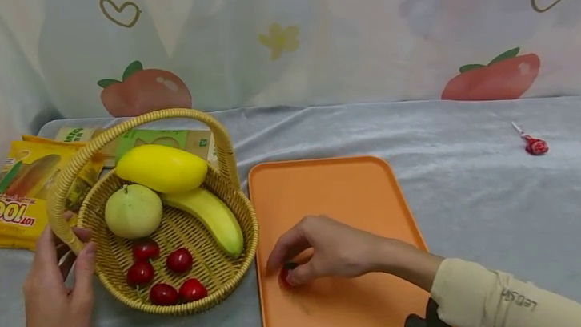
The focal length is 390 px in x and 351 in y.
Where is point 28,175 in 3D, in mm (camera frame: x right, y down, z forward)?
(-359, 20, 492)

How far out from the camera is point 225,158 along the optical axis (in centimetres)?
46.4

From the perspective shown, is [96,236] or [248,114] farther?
[248,114]

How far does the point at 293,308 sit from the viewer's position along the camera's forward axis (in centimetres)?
47.5

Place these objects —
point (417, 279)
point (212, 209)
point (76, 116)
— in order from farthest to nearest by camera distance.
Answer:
1. point (76, 116)
2. point (212, 209)
3. point (417, 279)

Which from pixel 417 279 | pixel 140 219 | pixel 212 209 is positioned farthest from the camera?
pixel 212 209

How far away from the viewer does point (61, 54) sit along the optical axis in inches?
21.91

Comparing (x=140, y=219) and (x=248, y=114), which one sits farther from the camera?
(x=248, y=114)

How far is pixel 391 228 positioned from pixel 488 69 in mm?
361

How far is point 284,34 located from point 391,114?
0.853ft

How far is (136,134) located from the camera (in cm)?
61.1

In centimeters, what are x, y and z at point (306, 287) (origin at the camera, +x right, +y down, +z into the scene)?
(1.6, 16.5, 49.5)

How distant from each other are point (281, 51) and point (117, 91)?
11.53 inches

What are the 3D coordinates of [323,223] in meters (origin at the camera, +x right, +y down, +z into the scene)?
(0.034, 0.069, 0.428)

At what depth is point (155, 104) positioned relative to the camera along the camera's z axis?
0.654 metres

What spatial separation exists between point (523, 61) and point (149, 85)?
0.629 meters

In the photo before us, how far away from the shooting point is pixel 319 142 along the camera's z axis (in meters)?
0.653

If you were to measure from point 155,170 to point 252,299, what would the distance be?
21.2cm

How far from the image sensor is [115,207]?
459 millimetres

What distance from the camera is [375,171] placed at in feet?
1.994

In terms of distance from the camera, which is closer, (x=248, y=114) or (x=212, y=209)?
(x=212, y=209)

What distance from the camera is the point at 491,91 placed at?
73.4 centimetres

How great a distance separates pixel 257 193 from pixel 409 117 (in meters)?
0.317
